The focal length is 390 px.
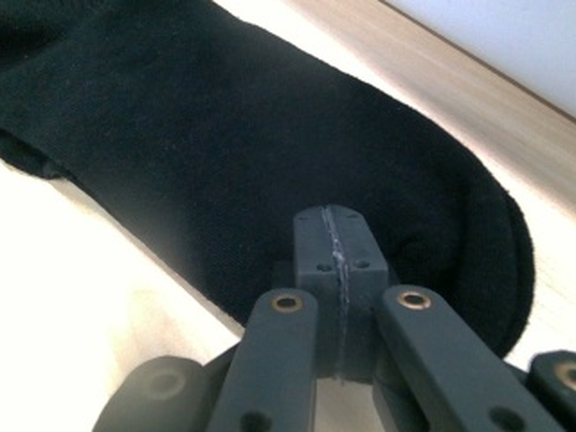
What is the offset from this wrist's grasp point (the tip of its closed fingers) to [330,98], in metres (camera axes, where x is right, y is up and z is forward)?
(0.005, 0.048, 0.020)

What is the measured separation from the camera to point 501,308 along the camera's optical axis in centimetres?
9.2

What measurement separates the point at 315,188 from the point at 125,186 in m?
0.058

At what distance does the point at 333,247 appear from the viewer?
0.081 meters

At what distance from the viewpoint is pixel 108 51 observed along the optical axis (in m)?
0.155

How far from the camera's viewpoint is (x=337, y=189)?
0.116 metres

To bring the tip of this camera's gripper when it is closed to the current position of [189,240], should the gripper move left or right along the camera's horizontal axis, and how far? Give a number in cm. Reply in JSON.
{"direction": "left", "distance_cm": 3.7}

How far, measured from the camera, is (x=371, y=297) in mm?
72

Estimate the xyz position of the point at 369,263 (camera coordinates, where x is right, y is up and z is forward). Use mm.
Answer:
(15, -9, 74)

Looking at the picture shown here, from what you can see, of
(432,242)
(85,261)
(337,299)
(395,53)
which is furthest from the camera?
(395,53)

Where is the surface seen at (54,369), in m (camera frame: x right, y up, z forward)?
(-0.066, -0.044, 0.110)

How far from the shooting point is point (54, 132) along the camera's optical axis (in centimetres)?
13.2

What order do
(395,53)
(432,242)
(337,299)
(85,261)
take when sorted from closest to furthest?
(337,299) < (432,242) < (85,261) < (395,53)

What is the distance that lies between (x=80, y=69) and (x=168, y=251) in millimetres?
90

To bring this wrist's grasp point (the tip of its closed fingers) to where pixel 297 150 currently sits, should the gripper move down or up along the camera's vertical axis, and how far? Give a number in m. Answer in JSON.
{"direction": "up", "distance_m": 0.030}

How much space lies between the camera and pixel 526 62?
0.130 metres

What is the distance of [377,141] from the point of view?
0.121 m

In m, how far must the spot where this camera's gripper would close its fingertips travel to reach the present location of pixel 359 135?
0.038

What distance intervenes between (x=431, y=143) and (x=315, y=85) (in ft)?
0.150

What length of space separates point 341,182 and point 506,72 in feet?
0.249

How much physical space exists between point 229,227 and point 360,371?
5.4 centimetres

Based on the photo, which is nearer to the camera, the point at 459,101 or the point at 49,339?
the point at 49,339

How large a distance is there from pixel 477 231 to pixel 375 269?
0.142 ft

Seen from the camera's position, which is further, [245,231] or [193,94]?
[193,94]

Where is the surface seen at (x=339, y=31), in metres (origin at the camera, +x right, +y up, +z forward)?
(0.020, 0.072, 0.152)

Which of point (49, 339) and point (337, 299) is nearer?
point (337, 299)

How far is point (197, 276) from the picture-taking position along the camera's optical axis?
105 mm
